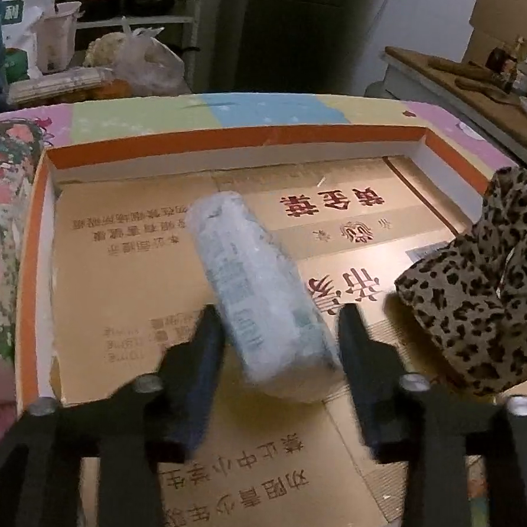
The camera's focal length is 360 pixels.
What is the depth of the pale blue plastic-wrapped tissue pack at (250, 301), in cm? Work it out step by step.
True size ≈ 2.9 cm
Opposite edges: (220, 314), (302, 281)
Size in pixels = sqrt((302 - 220)^2 + (314 - 281)^2) = 88 px
Depth = focal length * true size / size in pixels = 360 * 2.9 / 88 = 11.9 cm
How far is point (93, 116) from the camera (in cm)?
28.0
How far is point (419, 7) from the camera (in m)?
1.48
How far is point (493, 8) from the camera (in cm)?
111.8
